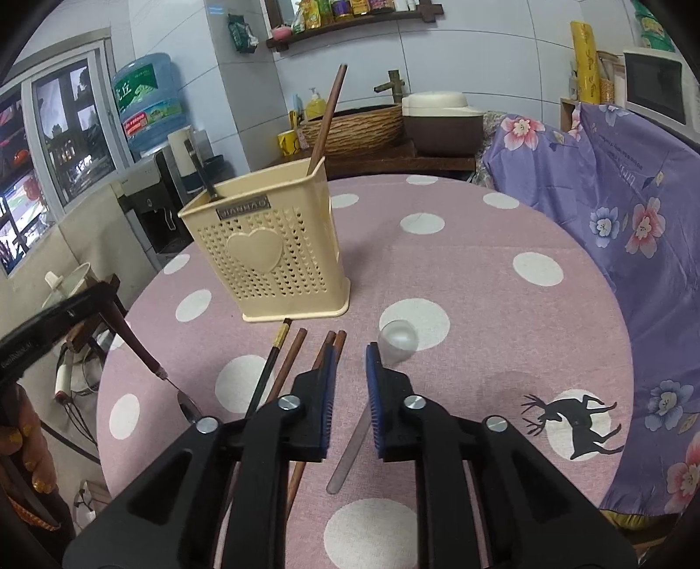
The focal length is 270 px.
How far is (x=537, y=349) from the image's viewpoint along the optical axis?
0.20 metres

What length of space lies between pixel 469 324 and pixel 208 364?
291mm

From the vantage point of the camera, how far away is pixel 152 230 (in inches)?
36.00

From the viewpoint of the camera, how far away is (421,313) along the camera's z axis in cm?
27.4

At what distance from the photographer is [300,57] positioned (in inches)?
35.33

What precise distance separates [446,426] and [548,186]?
76.5 centimetres

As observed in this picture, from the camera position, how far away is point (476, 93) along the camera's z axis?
2.735ft

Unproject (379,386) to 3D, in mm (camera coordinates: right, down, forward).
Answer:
(10, 36, 88)

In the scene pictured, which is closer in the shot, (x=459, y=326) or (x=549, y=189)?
(x=459, y=326)

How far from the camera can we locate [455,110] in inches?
21.83

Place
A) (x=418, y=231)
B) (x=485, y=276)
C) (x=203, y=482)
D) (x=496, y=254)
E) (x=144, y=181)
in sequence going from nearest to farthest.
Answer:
1. (x=203, y=482)
2. (x=485, y=276)
3. (x=496, y=254)
4. (x=418, y=231)
5. (x=144, y=181)

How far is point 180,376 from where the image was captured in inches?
10.34

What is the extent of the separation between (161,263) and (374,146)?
103.2 cm

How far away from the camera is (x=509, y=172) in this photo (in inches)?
23.41

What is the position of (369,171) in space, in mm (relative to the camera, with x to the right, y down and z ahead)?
(55, -332, 757)

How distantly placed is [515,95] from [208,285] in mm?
1287

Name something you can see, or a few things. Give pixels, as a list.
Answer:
- clear plastic spoon [396,342]

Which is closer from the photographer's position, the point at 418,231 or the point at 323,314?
the point at 323,314
